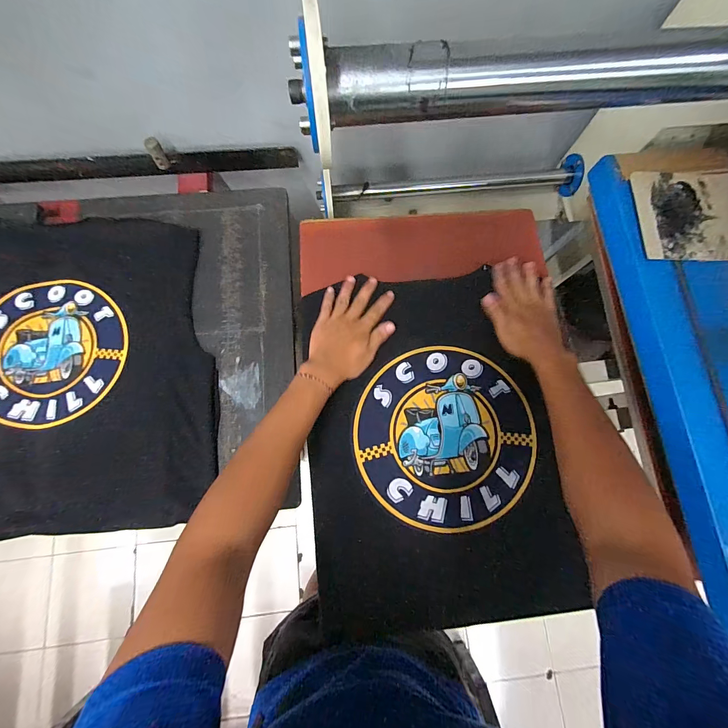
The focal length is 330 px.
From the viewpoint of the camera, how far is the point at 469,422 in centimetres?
49.2

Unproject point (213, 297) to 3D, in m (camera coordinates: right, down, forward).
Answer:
(-0.277, -0.123, 0.613)

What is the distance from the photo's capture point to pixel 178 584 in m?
0.272

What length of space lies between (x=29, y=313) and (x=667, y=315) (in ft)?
3.334

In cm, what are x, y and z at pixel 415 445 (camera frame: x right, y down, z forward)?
(7.4, 11.7, 48.2)

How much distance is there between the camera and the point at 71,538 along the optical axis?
138.1 cm

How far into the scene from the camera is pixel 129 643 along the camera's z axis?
0.246 metres

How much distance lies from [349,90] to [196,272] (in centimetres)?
48.1

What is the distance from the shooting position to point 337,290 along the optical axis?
0.522 metres

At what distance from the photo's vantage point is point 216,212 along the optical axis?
657mm

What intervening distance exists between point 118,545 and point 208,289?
61.49 inches

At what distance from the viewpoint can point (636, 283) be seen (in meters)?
0.447

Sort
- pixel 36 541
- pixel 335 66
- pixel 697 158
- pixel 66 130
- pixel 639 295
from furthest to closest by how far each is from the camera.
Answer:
pixel 36 541, pixel 66 130, pixel 697 158, pixel 639 295, pixel 335 66

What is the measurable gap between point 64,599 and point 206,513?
5.922 feet

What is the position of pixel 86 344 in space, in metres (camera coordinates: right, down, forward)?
(-0.488, -0.034, 0.585)

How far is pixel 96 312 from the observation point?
1.956ft

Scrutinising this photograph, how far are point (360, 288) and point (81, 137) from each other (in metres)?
0.961

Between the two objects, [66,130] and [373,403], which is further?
[66,130]

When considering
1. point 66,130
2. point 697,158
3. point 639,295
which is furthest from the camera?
point 66,130

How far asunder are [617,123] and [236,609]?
917mm

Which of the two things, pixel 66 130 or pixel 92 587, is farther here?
pixel 92 587

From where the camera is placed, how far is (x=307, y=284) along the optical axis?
1.769ft

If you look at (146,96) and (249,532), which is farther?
(146,96)
